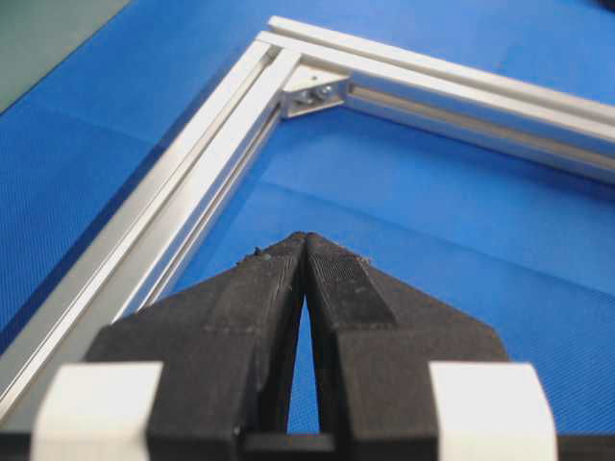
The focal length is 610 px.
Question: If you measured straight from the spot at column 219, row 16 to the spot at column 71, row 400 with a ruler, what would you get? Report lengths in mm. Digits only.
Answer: 392

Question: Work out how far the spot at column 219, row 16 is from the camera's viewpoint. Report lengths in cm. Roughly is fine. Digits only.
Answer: 42

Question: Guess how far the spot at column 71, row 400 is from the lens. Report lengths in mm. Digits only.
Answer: 64

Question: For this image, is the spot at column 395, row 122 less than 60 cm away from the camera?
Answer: yes

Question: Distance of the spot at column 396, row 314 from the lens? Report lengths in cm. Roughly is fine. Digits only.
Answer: 8

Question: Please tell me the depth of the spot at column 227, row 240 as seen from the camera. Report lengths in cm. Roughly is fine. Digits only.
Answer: 29

